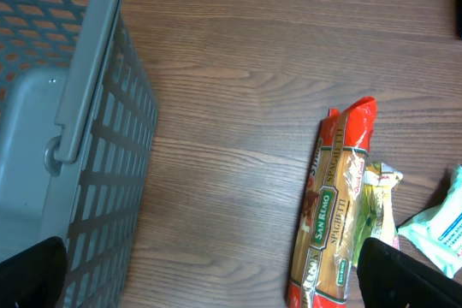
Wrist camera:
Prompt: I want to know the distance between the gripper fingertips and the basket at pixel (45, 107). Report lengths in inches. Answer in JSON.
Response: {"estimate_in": 17.1}

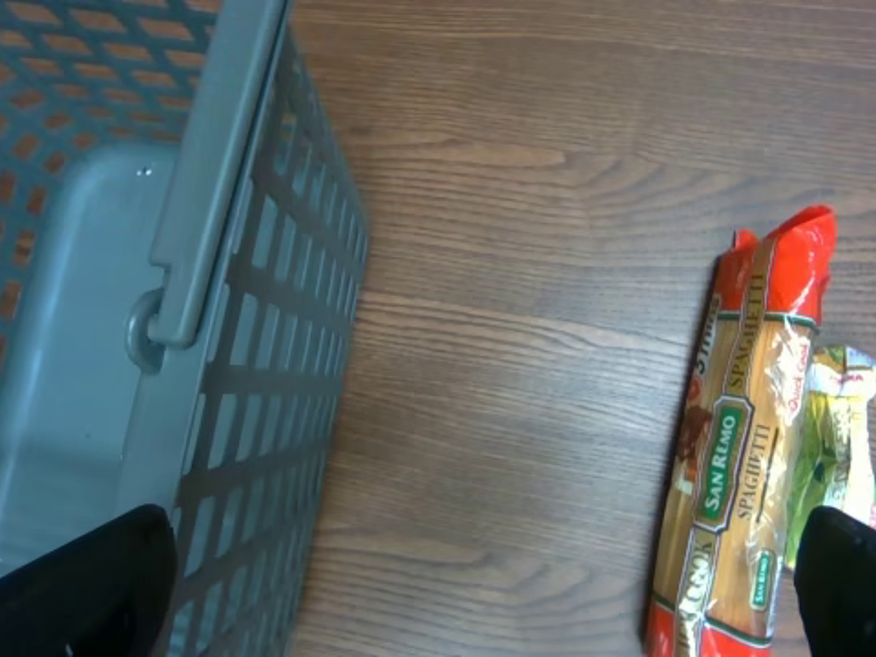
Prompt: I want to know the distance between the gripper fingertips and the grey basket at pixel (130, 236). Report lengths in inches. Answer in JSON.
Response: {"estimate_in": 17.6}

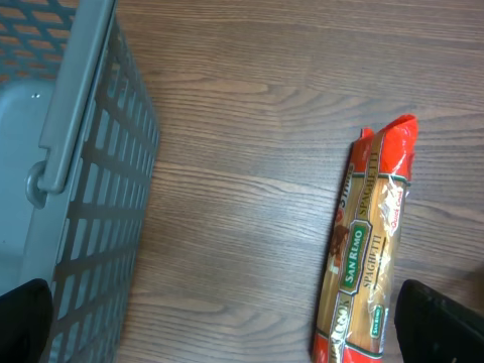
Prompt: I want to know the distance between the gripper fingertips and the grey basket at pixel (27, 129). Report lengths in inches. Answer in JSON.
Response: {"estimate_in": 17.6}

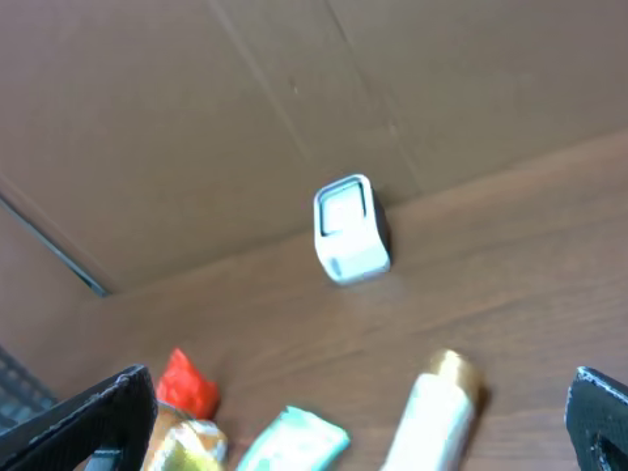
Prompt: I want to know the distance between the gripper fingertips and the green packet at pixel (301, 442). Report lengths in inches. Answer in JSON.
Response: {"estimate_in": 13.1}

